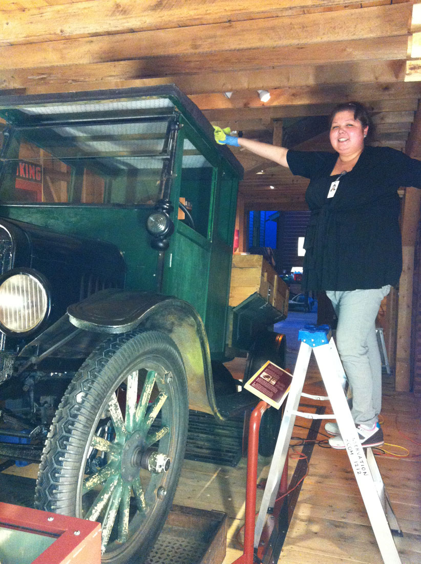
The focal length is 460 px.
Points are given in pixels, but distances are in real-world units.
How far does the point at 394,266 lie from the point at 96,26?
2.56 m

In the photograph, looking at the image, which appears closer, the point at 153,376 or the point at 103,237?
the point at 153,376

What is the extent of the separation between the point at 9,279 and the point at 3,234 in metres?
0.19

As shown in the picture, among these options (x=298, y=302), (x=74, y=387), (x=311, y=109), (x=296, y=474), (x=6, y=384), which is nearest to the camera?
(x=74, y=387)

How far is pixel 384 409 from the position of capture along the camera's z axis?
4328 mm

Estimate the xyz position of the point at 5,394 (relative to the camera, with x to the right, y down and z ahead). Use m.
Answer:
(-0.72, 0.39, 1.62)

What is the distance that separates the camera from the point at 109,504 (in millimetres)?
1459

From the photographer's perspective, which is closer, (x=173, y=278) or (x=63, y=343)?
(x=63, y=343)

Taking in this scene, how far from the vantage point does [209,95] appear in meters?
4.51

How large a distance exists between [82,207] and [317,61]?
2086mm

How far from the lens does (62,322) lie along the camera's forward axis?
1.74 meters

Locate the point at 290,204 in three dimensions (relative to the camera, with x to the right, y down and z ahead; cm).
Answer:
(166, -161, 957)

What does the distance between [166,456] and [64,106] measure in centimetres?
154

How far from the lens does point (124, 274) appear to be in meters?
2.11

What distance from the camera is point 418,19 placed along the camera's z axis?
2.69 metres

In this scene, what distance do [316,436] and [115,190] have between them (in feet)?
7.82

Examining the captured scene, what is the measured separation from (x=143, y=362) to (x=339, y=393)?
0.78 m

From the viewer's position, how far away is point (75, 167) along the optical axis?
7.32 ft

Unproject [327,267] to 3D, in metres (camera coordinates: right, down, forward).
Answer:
(0.54, -0.07, 2.14)

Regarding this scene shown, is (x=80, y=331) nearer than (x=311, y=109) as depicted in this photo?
Yes

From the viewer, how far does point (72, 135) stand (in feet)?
7.16

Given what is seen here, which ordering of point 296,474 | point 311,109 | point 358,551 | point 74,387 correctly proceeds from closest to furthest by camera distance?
point 74,387 < point 358,551 < point 296,474 < point 311,109

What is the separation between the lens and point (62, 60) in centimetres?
351
